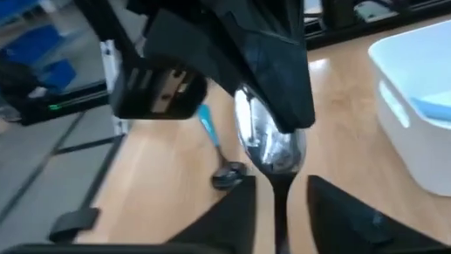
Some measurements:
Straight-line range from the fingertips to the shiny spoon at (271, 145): 0.7 inches.
